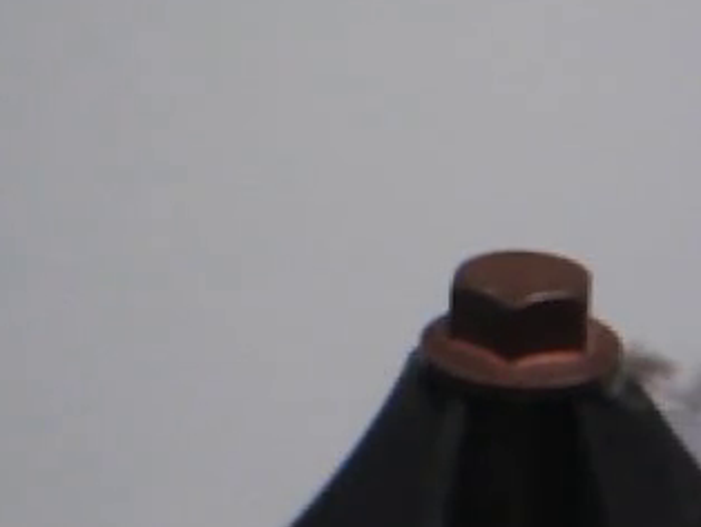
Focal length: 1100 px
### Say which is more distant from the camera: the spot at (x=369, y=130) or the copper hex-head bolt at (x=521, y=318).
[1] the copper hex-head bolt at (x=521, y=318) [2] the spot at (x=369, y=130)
[2] the spot at (x=369, y=130)

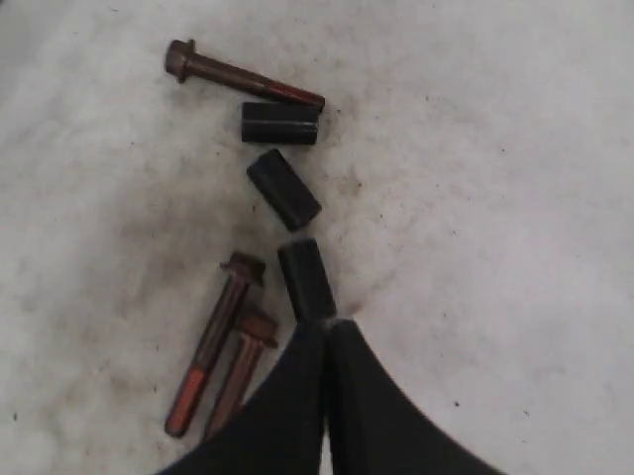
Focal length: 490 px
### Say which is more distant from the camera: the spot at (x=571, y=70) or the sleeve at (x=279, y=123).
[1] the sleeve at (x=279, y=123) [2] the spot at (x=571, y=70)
[2] the spot at (x=571, y=70)

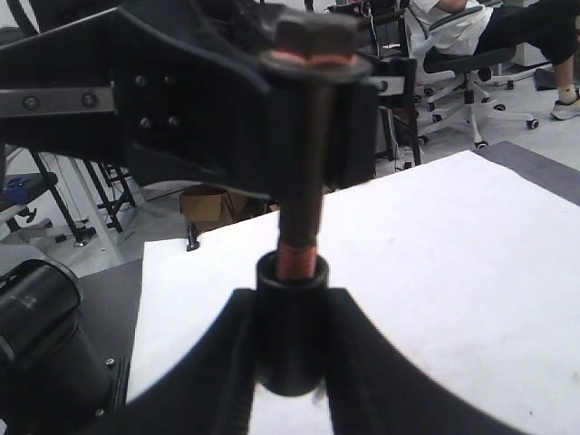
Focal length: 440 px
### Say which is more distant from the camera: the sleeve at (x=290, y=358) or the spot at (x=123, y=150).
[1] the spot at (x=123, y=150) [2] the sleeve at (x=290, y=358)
[1] the spot at (x=123, y=150)

